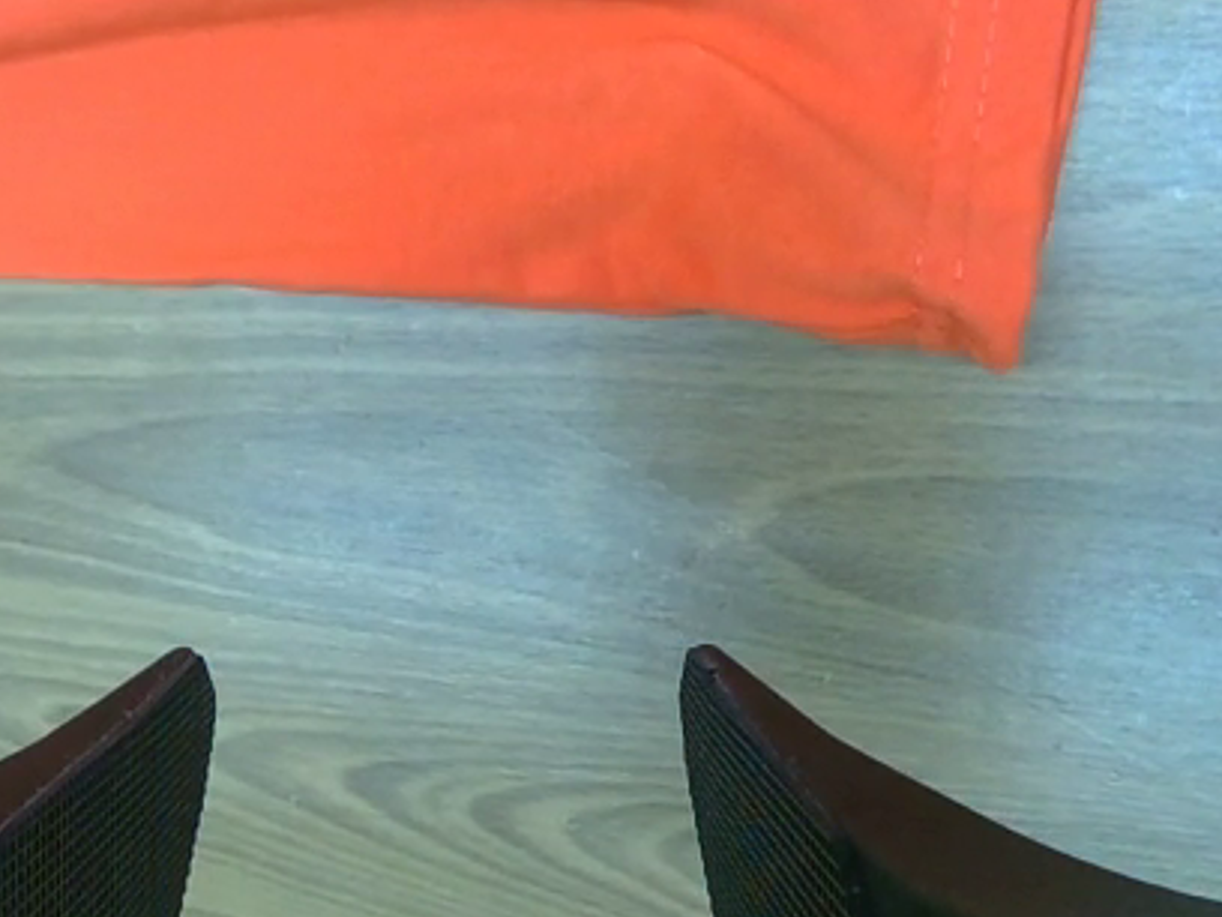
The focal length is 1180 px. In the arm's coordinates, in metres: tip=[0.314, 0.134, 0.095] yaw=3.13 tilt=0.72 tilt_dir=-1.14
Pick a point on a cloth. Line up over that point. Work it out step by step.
Cloth: pixel (555, 49)
Spot straight below the gripper: (607, 528)
Gap right in the image: about -0.010 m
Gap up in the image: about 0.086 m
Image right, in the arm's axes = (cos(yaw), sin(yaw)) = (cos(3.13), sin(3.13)) = (-1.000, 0.012)
Image up, in the arm's axes = (-sin(yaw), cos(yaw)) = (-0.012, -1.000)
Move = gap right * image right + gap up * image up = -0.010 * (-1.000, 0.012) + 0.086 * (-0.012, -1.000) = (0.009, -0.086) m
Target = tip + move = (0.314, 0.134) + (0.009, -0.086) = (0.323, 0.048) m
Length of the move = sqrt(0.009^2 + (-0.086)^2) = 0.086 m
Lined up before moving (within 0.02 m)? 0.086 >= 0.02, so no
